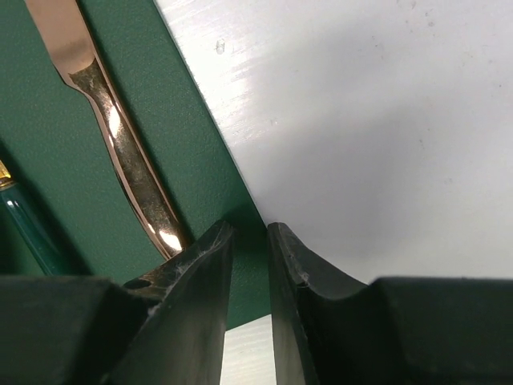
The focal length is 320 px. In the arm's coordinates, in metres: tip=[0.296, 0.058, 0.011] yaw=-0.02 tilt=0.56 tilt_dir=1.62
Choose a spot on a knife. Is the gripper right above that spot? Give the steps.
Knife: at (59, 22)
Spot straight below the gripper: (249, 228)
Gap right in the image ≈ -0.076 m
Gap up in the image ≈ 0.089 m
Image right, in the arm's axes = (cos(yaw), sin(yaw)) = (cos(-0.02), sin(-0.02)) = (1.000, -0.020)
Image up, in the arm's axes = (-sin(yaw), cos(yaw)) = (0.020, 1.000)
Move = gap right * image right + gap up * image up = -0.076 * (1.000, -0.020) + 0.089 * (0.020, 1.000) = (-0.074, 0.091) m
Target = tip + move = (0.296, 0.058) + (-0.074, 0.091) = (0.222, 0.149) m
Distance to move = sqrt((-0.074)^2 + 0.091^2) = 0.117 m
Lined up (within 0.02 m)? 0.117 >= 0.02, so no
